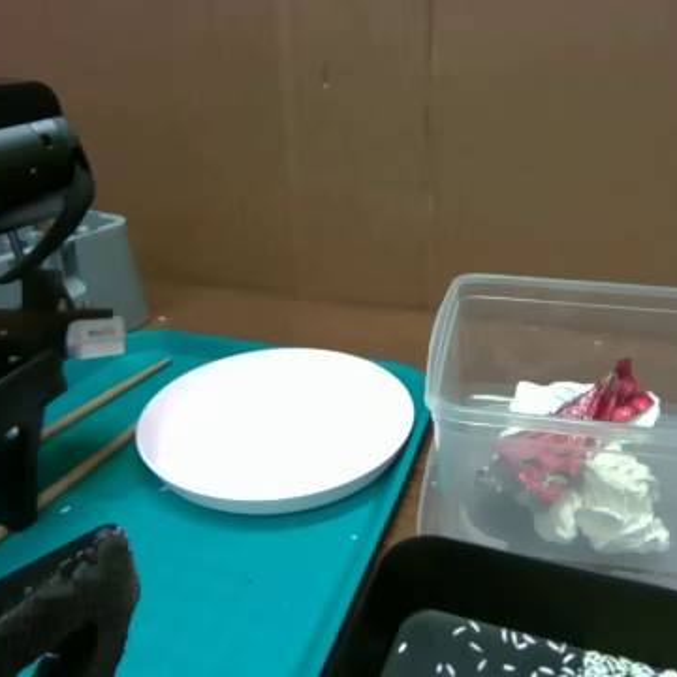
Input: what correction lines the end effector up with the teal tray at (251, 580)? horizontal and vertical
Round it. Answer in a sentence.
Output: It needs 9 centimeters left and 18 centimeters down.
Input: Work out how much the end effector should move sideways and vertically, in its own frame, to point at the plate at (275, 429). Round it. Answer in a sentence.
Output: Go 11 centimeters left and 17 centimeters down.
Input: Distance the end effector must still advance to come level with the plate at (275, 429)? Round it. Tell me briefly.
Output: 29 centimeters or so.
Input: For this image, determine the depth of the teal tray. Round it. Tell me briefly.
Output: Estimated at 32 centimeters.
